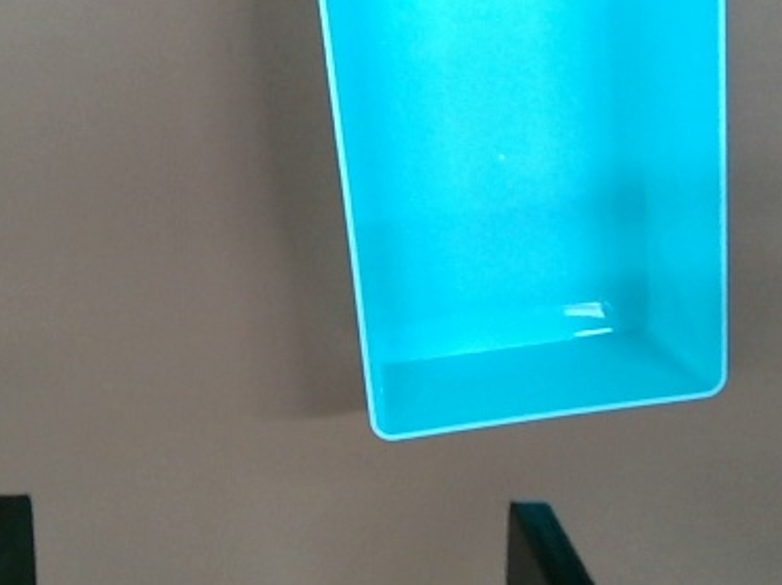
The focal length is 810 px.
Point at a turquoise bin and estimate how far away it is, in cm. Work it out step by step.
Position in the image: (527, 63)
Endpoints: (343, 190), (723, 145)
Apparent span = √((723 - 343)² + (190 - 145)²) = 383 px
Real span ≈ 25.6 cm
Distance from the camera = focal length · real span / apparent span = 810 · 25.6 / 383 = 54.1 cm
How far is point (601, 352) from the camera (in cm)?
60.6
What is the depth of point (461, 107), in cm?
58.9
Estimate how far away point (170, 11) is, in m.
0.57
